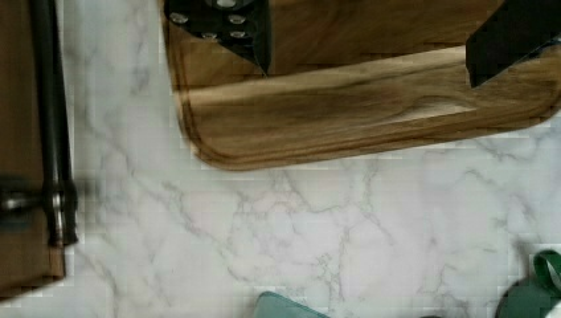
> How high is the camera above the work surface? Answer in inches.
16.4
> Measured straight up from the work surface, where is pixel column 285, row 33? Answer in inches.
0.6
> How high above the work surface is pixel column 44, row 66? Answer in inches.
3.2
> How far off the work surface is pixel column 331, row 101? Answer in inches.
0.6
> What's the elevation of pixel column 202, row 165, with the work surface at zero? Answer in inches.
0.0
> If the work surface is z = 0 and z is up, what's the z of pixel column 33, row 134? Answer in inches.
1.2
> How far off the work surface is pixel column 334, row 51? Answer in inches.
0.7
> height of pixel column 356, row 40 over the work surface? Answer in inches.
0.7
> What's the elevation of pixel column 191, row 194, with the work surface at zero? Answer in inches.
0.0
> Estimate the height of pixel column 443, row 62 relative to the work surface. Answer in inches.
0.7
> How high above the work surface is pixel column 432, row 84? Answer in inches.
0.7
